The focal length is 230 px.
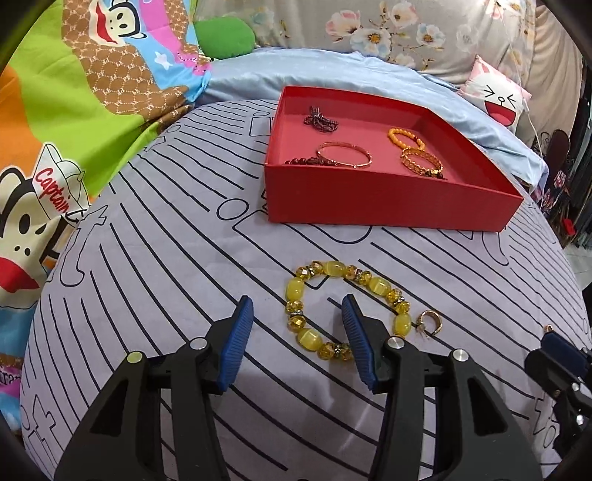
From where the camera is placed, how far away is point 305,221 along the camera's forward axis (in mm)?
161

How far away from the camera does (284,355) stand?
0.354 feet

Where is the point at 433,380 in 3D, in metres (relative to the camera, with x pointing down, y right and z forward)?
(0.051, 0.050, 0.060)

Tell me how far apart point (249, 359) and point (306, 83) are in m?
0.509

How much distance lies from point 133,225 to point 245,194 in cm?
10.3

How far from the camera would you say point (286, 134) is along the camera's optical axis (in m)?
0.260

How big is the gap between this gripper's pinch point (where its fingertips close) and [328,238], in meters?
0.051

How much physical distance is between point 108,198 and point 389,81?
721 mm

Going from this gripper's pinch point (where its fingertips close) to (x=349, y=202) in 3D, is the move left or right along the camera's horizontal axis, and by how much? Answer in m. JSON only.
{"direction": "right", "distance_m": 0.036}

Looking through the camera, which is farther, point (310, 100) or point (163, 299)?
point (310, 100)

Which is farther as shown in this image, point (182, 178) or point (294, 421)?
point (182, 178)

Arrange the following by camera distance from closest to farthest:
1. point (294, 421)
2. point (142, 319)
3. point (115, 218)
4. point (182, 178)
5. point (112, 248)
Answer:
point (294, 421) < point (142, 319) < point (112, 248) < point (115, 218) < point (182, 178)

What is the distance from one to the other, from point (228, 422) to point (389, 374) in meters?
0.081

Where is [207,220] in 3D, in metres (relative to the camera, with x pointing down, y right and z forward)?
(-0.015, -0.068, 0.164)

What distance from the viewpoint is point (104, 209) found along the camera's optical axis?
6.60 inches

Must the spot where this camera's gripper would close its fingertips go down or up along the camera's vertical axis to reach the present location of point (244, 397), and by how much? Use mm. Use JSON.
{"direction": "down", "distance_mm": 44}

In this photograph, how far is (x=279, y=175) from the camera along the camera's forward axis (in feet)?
0.424

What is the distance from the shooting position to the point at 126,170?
213mm

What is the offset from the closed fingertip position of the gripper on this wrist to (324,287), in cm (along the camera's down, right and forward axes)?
(-0.6, 1.7, 0.4)

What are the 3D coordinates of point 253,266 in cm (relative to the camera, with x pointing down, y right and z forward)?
(1.6, -2.7, 14.1)

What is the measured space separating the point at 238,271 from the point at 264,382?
0.070 metres

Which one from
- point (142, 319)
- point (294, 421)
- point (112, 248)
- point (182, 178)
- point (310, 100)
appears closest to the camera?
point (294, 421)

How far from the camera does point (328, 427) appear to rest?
0.271ft

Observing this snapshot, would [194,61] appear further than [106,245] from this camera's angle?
Yes

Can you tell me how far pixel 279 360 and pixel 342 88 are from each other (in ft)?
1.692

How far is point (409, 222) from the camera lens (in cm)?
16.1

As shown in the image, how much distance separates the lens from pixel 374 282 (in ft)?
0.442
